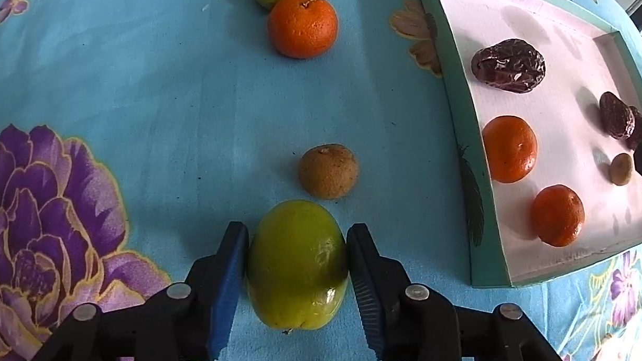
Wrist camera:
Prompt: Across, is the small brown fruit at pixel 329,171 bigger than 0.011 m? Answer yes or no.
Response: yes

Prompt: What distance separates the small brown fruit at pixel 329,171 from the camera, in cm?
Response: 13.2 cm

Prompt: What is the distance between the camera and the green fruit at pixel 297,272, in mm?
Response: 101 mm

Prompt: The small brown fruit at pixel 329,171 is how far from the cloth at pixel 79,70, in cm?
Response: 15.7 cm

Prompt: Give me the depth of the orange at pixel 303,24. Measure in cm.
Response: 15.6 cm

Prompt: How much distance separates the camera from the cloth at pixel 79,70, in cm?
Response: 15.9 cm

